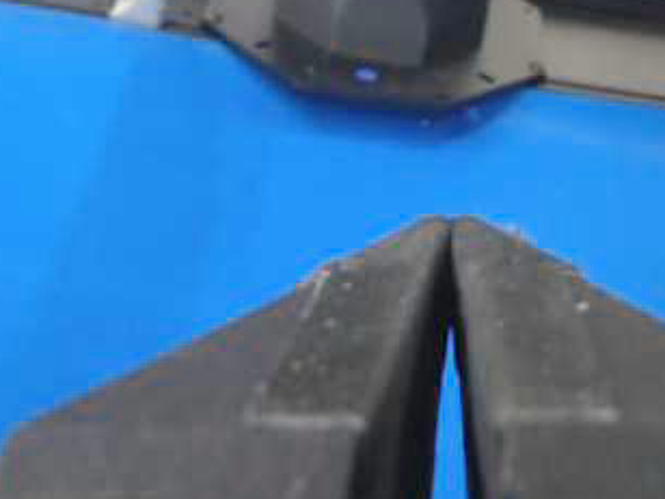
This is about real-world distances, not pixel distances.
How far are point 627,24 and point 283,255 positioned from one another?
1.251 ft

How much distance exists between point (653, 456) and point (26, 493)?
0.128 ft

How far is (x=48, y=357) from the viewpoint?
572 millimetres

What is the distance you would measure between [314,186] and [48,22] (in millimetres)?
207

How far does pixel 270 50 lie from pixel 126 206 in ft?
0.519

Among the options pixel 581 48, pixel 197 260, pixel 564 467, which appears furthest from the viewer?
pixel 581 48

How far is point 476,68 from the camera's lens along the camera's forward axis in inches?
31.26

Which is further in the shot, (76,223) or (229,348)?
(76,223)

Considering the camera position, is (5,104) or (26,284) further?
(5,104)

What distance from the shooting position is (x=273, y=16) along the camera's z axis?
2.668 ft

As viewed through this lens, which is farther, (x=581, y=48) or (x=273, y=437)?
(x=581, y=48)

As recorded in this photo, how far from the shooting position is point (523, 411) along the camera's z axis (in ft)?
0.315

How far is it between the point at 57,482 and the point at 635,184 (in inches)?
26.70

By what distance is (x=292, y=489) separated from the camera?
0.286 ft

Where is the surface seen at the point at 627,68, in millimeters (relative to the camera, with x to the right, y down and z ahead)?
(185, -114, 869)

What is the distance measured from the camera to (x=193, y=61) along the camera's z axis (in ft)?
2.593

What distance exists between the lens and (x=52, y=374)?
56.5 cm

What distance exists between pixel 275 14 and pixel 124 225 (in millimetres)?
210

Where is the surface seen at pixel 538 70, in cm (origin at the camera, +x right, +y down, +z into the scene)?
(12.0, -10.4, 80.8)

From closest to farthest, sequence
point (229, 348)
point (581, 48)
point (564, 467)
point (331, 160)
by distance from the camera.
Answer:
point (564, 467) → point (229, 348) → point (331, 160) → point (581, 48)

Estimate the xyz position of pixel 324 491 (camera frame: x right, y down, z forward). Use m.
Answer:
(0.000, 0.015, 0.089)

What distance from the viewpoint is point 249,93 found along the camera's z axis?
76.8cm

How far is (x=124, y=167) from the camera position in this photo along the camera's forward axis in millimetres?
692
